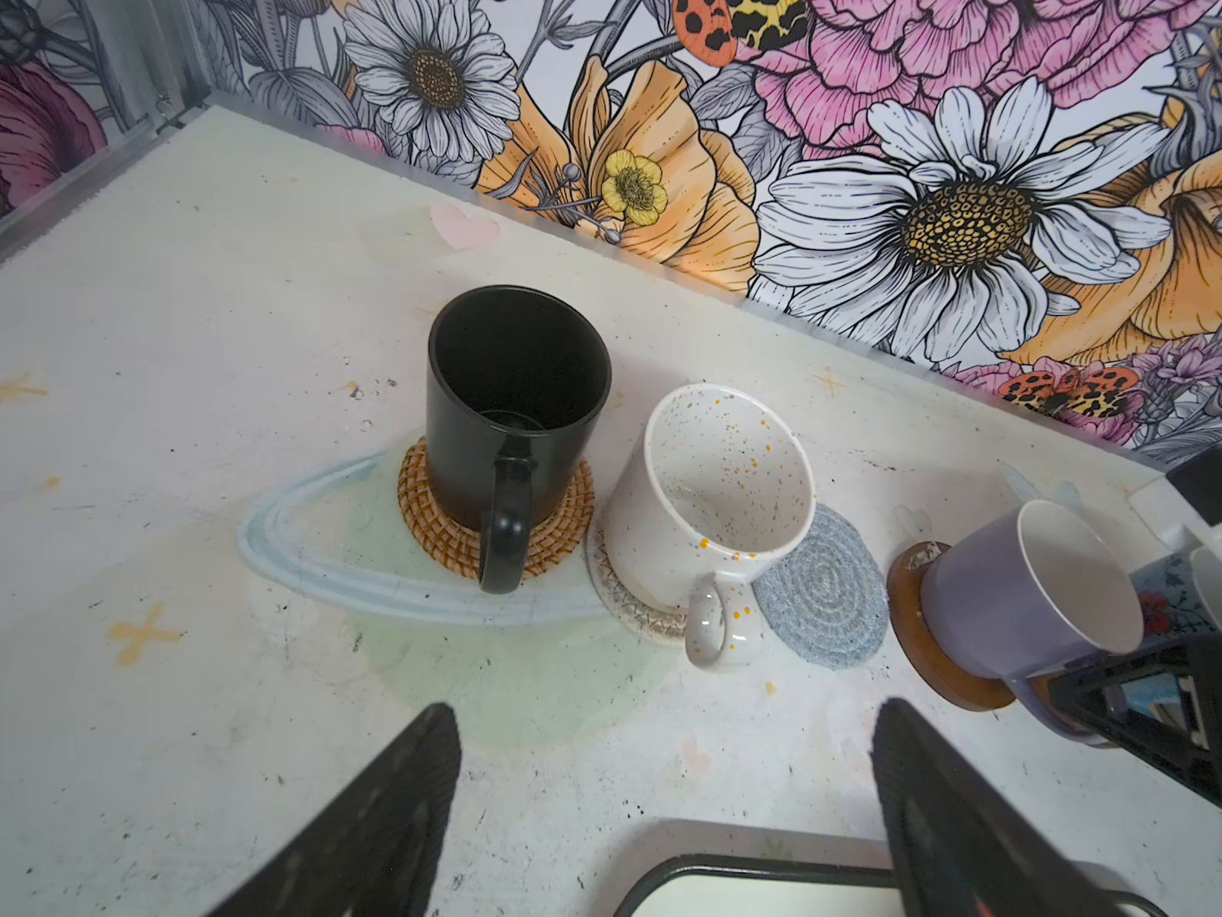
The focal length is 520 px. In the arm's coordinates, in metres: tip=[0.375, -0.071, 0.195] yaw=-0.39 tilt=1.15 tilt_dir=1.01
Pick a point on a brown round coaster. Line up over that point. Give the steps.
Brown round coaster: pixel (439, 534)
Where the gripper would land: (520, 817)
Error right in the image ~ -0.061 m
Error up in the image ~ 0.114 m
Image right, in the arm's axes = (cos(yaw), sin(yaw)) = (cos(-0.39), sin(-0.39)) = (0.925, -0.380)
Image up, in the arm's axes = (-sin(yaw), cos(yaw)) = (0.380, 0.925)
Move = error right * image right + error up * image up = -0.061 * (0.925, -0.380) + 0.114 * (0.380, 0.925) = (-0.013, 0.129) m
New position = tip + move = (0.375, -0.071) + (-0.013, 0.129) = (0.362, 0.058) m
Length of the move = sqrt((-0.013)**2 + 0.129**2) = 0.130 m
Lined up before moving (within 0.02 m)? 0.130 >= 0.02, so no
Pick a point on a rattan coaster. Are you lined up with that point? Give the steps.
Rattan coaster: pixel (660, 626)
Where the gripper would land: (520, 817)
Error right in the image ~ 0.063 m
Error up in the image ~ 0.083 m
Image right, in the arm's axes = (cos(yaw), sin(yaw)) = (cos(-0.39), sin(-0.39)) = (0.925, -0.380)
Image up, in the arm's axes = (-sin(yaw), cos(yaw)) = (0.380, 0.925)
Move = error right * image right + error up * image up = 0.063 * (0.925, -0.380) + 0.083 * (0.380, 0.925) = (0.090, 0.053) m
New position = tip + move = (0.375, -0.071) + (0.090, 0.053) = (0.465, -0.018) m
Length of the move = sqrt(0.090**2 + 0.053**2) = 0.104 m
Lined up (within 0.02 m)? 0.104 >= 0.02, so no
